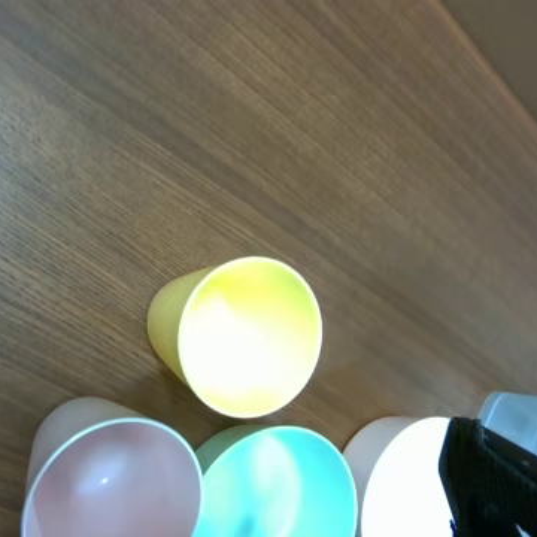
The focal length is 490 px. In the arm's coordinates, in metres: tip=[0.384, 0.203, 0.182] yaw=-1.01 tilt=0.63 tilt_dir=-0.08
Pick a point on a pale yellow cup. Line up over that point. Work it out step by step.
Pale yellow cup: pixel (234, 325)
Where the gripper would land: (71, 338)
Error right in the picture ≈ 0.096 m
Error up in the picture ≈ 0.007 m
Picture right, in the arm's axes = (cos(yaw), sin(yaw)) = (cos(-1.01), sin(-1.01)) = (0.532, -0.847)
Picture up, in the arm's axes = (-sin(yaw), cos(yaw)) = (0.847, 0.532)
Move = error right * picture right + error up * picture up = 0.096 * (0.532, -0.847) + 0.007 * (0.847, 0.532) = (0.057, -0.078) m
Goal = tip + move = (0.384, 0.203) + (0.057, -0.078) = (0.441, 0.125) m
Distance to move = sqrt(0.057^2 + (-0.078)^2) = 0.097 m
Already lined up (within 0.02 m)? 0.097 >= 0.02, so no
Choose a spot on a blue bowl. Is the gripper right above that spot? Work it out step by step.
Blue bowl: pixel (278, 478)
Where the gripper would land: (71, 338)
Error right in the picture ≈ 0.137 m
Error up in the picture ≈ -0.099 m
Picture right, in the arm's axes = (cos(yaw), sin(yaw)) = (cos(-1.01), sin(-1.01)) = (0.532, -0.847)
Picture up, in the arm's axes = (-sin(yaw), cos(yaw)) = (0.847, 0.532)
Move = error right * picture right + error up * picture up = 0.137 * (0.532, -0.847) + (-0.099) * (0.847, 0.532) = (-0.011, -0.169) m
Goal = tip + move = (0.384, 0.203) + (-0.011, -0.169) = (0.373, 0.034) m
Distance to move = sqrt((-0.011)^2 + (-0.169)^2) = 0.169 m
Lined up (within 0.02 m)? 0.169 >= 0.02, so no
